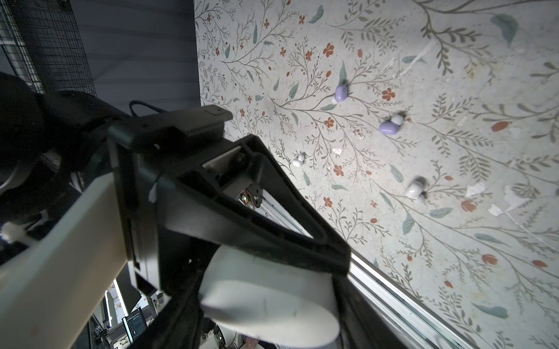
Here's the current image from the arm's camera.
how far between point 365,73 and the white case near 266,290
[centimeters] About 27.3 centimetres.
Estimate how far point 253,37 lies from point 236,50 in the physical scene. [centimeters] That's roughly 6.8 centimetres.
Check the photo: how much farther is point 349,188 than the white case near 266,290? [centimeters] Just about 24.4 centimetres.
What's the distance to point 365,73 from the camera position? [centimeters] Looks like 25.3 centimetres.
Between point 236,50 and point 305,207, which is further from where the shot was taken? Point 236,50, by depth.
